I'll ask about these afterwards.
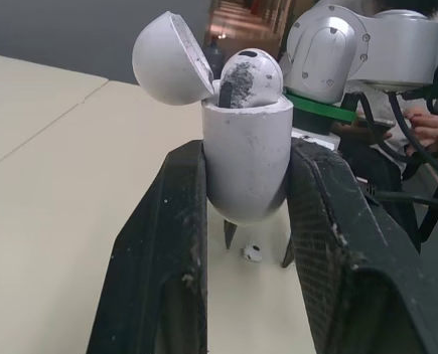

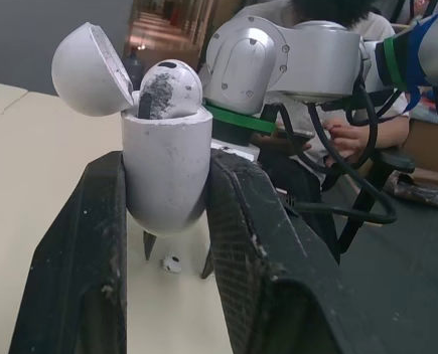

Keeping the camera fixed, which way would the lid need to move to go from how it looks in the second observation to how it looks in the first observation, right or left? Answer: right
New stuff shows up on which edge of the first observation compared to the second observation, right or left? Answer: left
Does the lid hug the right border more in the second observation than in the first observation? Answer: no
